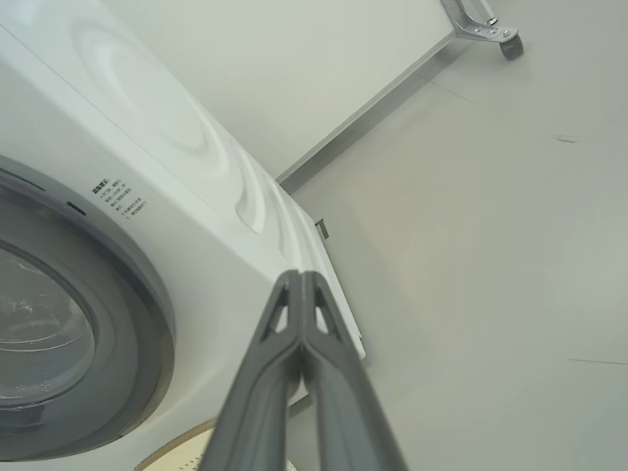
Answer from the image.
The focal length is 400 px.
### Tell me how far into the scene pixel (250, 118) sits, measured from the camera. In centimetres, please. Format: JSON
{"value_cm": 99.8}

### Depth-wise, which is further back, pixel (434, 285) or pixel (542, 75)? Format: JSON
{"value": "pixel (542, 75)"}

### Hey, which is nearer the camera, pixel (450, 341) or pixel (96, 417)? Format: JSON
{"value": "pixel (96, 417)"}

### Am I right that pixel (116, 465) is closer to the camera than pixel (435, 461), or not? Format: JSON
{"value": false}

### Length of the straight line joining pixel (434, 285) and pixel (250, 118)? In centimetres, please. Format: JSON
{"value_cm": 61.7}

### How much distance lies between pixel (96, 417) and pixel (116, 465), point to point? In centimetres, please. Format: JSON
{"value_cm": 19.6}

